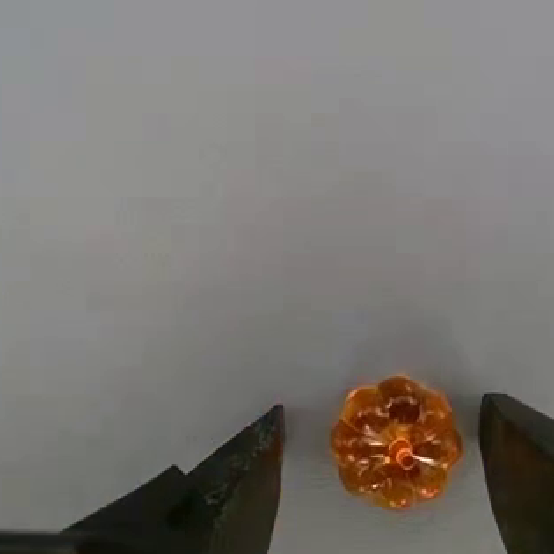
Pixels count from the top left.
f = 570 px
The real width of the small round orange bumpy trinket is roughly two centimetres.
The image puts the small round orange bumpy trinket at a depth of ten centimetres.
